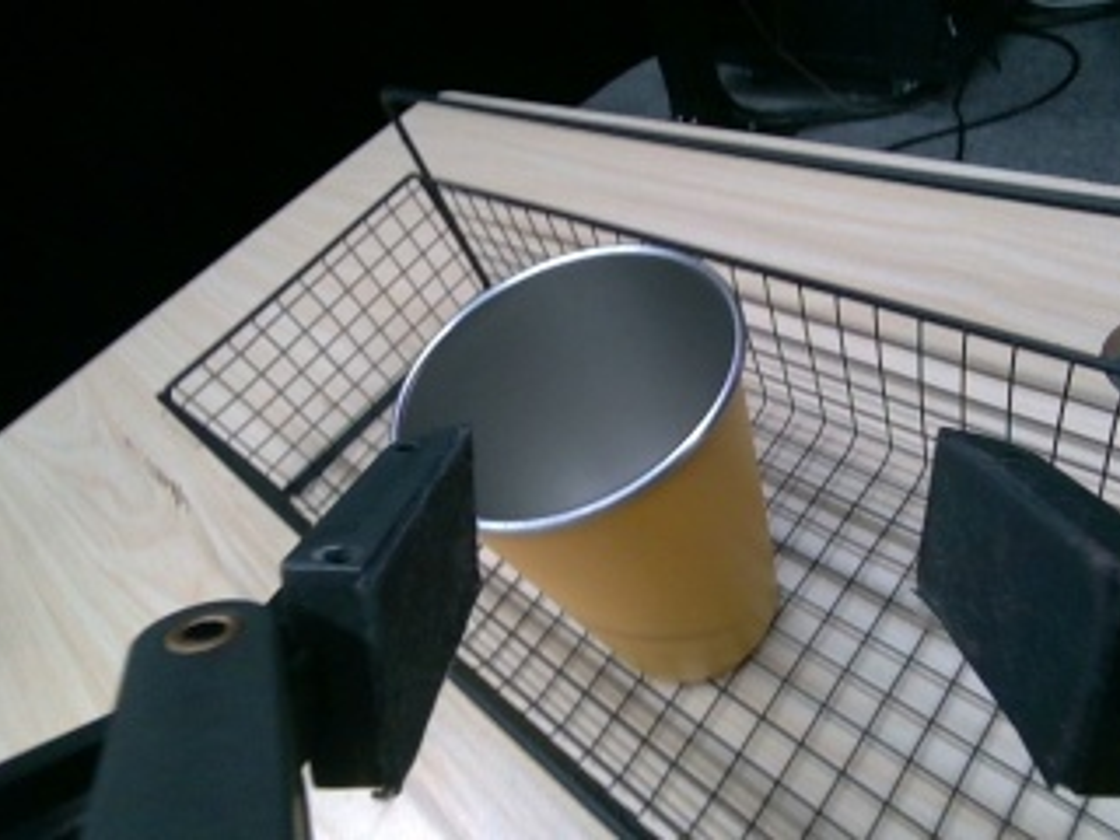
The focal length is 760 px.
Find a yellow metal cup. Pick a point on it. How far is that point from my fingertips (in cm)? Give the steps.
Where the fingertips would meet: at (685, 464), depth ≈ 11.2 cm
Yellow metal cup: at (582, 365), depth ≈ 21.6 cm
Ahead = object depth − fingertip depth = 21.6 − 11.2 = 10.4 cm
Right of the fingertips ≈ -2.1 cm
Down from the fingertips ≈ -2.2 cm
Total distance = √(ahead² + right² + down²) = √(10.4² + (-2.1)² + (-2.2)²) = 10.8 cm
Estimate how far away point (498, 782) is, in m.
0.237
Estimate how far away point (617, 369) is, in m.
0.217
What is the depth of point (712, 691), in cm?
23.2
